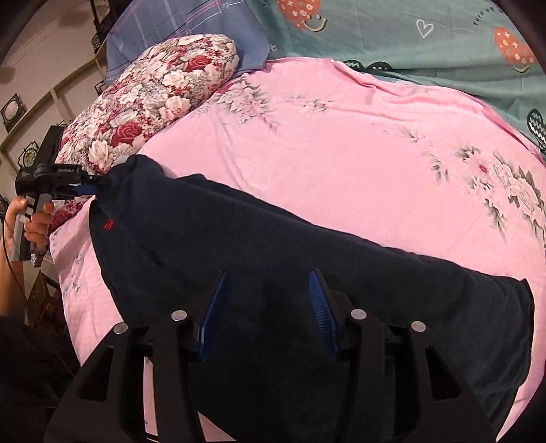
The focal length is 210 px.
depth from camera for point <289, 48>
I need it in inches. Answer: It's roughly 20.2 inches from the lens.
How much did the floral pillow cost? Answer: Can't tell from the photo.
How far is point <218, 209> from me, looking through this camera? I need it in inches. Answer: 8.5 inches from the camera.
Point <347, 196> and point <354, 112>: which of them is farther from the lens? Answer: Point <354, 112> is more distant.
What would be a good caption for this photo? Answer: A dark garment lies spread across a pink floral bed while a hand-held gripper reaches in from the left.
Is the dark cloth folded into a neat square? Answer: No, the dark cloth is spread out loosely with wrinkles.
What's the depth of the pink bed sheet at <341, 153> in this frame? I need it in inches. Answer: The camera is 10.4 inches from the pink bed sheet at <341, 153>.
